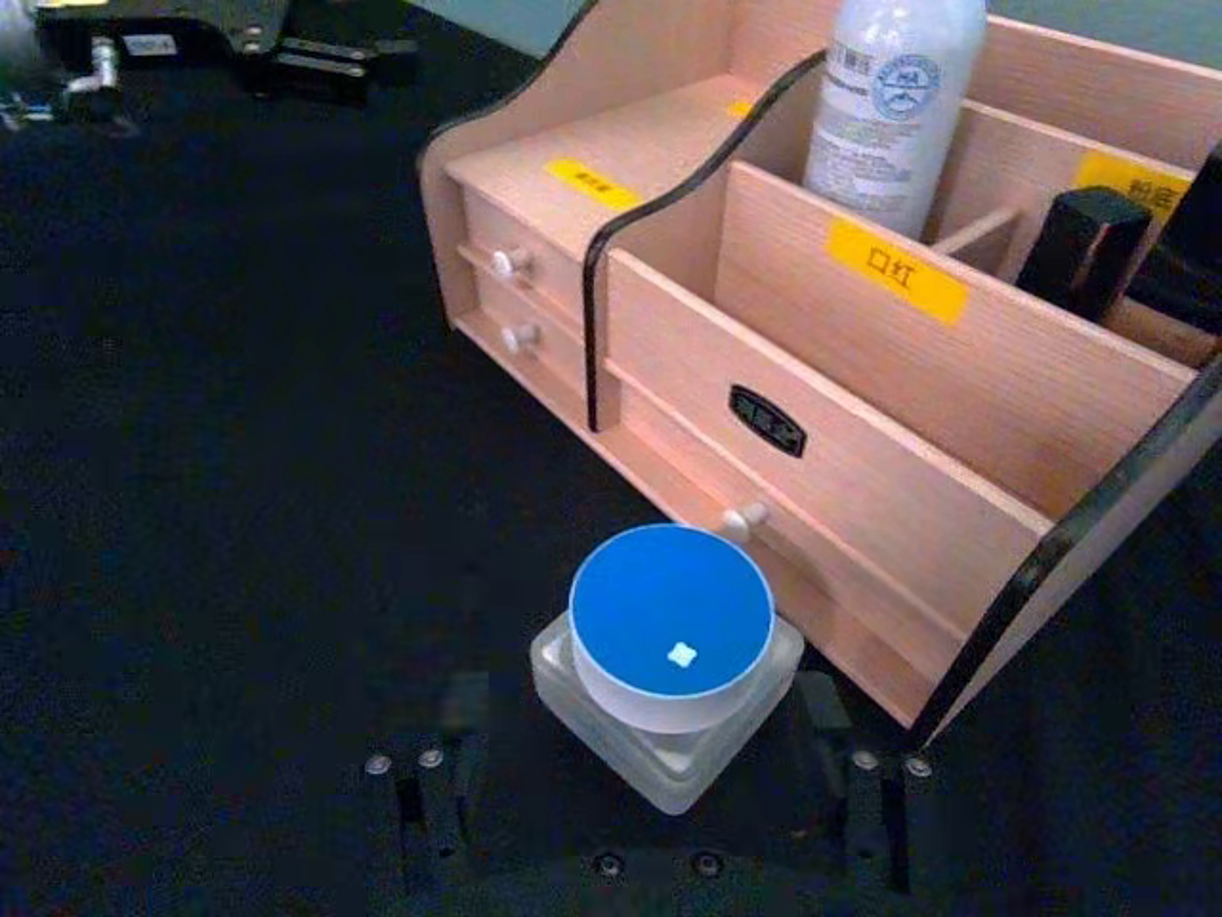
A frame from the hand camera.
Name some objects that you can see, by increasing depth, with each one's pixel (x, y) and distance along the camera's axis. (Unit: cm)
wooden storage box: [925, 457], 18.6 cm
white jar with blue lid: [673, 627], 19.2 cm
white bottle: [896, 79], 22.0 cm

